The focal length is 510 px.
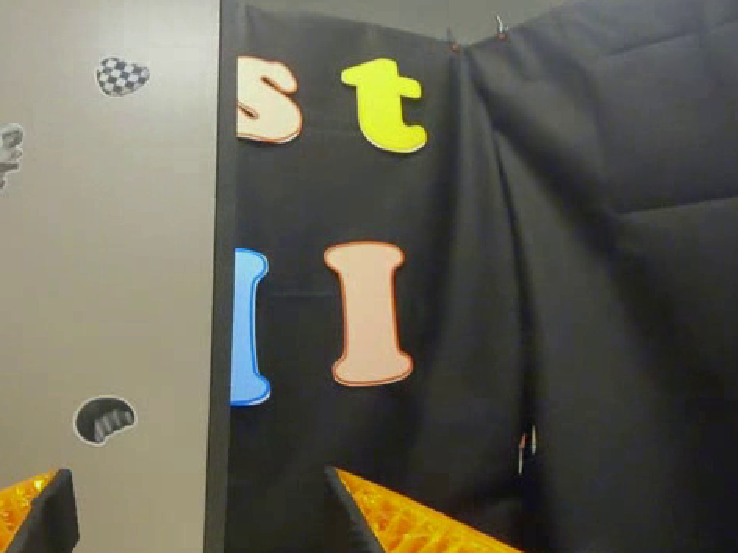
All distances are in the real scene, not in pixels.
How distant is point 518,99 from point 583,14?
0.927 feet

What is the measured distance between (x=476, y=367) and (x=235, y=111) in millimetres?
702

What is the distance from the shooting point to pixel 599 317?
0.783m

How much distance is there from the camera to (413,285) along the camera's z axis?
39.26 inches

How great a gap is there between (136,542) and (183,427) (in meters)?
0.118

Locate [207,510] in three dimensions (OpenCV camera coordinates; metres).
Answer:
(-0.109, 0.202, 0.325)

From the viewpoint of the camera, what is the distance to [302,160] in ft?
3.105

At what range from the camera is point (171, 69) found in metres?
0.359

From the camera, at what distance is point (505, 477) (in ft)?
2.777

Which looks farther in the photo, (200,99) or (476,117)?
(476,117)

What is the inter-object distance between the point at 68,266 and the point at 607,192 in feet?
2.644

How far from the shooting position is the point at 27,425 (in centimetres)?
28.6

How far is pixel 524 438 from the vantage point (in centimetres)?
83.9

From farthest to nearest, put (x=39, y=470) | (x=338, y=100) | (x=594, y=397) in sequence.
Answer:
(x=338, y=100) → (x=594, y=397) → (x=39, y=470)

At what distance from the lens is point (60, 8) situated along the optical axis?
0.331m

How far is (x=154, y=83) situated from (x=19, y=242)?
18.5 centimetres

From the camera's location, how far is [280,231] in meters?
0.903

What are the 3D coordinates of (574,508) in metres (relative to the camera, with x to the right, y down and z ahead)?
(0.388, 0.428, 0.725)

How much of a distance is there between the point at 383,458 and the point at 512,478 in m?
0.259

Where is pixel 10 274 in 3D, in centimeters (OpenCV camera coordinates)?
(-25.9, -0.2, 29.6)

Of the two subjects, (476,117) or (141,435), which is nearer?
(141,435)

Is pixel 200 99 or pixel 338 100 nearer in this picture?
pixel 200 99

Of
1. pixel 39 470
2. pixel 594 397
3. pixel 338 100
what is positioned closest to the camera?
pixel 39 470
